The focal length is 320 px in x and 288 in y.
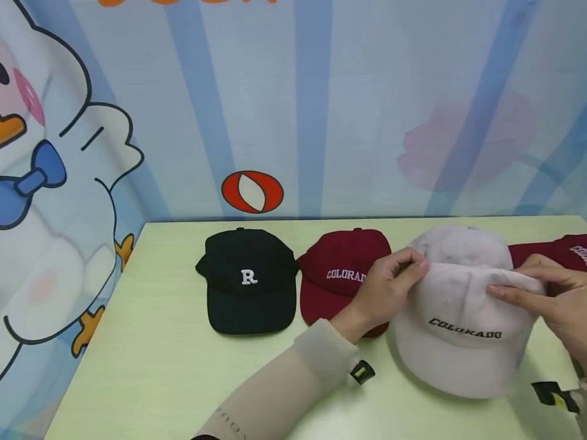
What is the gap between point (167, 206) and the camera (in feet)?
2.418

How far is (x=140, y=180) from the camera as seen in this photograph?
0.678 meters

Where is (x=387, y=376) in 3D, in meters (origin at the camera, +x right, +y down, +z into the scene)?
(0.146, 0.273, 0.514)

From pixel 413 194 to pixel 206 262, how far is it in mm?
474

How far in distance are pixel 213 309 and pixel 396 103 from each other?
0.521 m

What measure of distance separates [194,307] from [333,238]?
0.309 metres

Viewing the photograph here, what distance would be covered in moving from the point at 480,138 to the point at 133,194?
2.341ft

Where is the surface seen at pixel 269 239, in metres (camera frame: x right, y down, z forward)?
(-0.049, 0.044, 0.628)

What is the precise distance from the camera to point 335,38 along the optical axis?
0.477 m

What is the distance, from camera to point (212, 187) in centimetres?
70.4

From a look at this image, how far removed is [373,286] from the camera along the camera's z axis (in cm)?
41.5

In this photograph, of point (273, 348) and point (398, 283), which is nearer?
point (398, 283)

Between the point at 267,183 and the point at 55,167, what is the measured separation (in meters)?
0.392

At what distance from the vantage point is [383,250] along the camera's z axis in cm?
58.9

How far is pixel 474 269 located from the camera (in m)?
0.401

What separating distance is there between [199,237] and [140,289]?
0.627 feet

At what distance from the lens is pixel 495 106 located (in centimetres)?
56.8

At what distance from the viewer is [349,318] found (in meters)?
0.414

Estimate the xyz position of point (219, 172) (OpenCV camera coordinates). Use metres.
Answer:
(-0.160, -0.113, 0.669)
